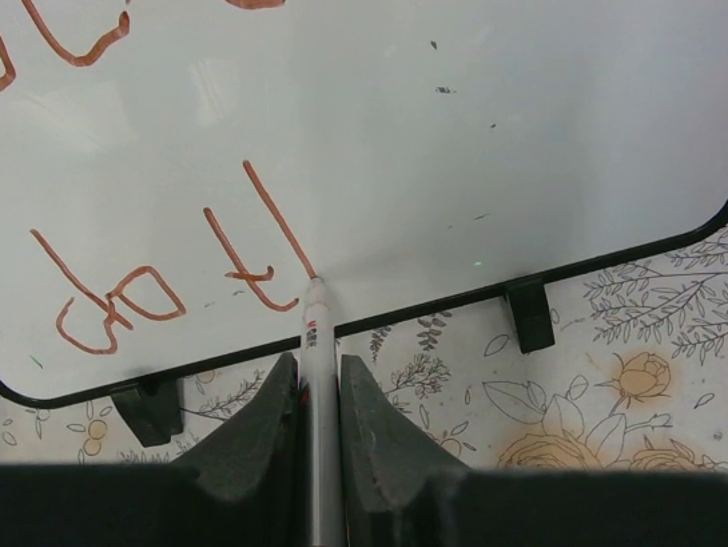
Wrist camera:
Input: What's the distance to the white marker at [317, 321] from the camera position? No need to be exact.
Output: About 7 in.
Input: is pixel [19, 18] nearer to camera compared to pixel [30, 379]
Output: Yes.
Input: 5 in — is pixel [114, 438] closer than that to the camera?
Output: No.
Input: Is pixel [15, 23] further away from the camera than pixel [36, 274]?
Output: No.
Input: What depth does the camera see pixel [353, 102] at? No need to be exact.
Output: About 7 in.
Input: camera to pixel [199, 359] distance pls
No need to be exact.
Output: About 9 in.
